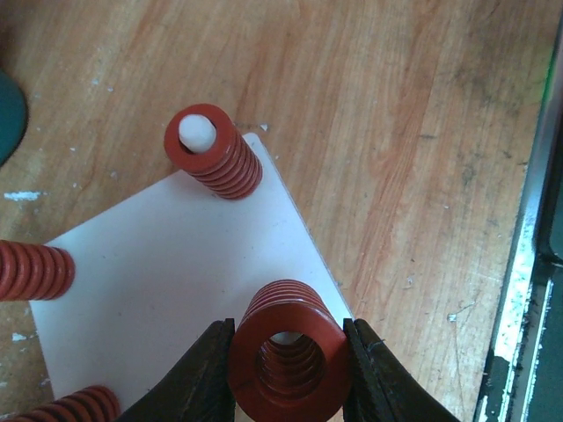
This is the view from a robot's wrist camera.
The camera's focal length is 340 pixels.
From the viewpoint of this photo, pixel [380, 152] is 194 millimetres away.
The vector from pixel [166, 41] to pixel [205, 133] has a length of 143 millimetres.
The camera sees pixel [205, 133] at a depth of 133 millimetres.
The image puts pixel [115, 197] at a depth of 216 millimetres.
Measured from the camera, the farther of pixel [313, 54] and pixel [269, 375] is pixel [313, 54].
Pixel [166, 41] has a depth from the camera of 234 millimetres.
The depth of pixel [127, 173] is 218 millimetres.
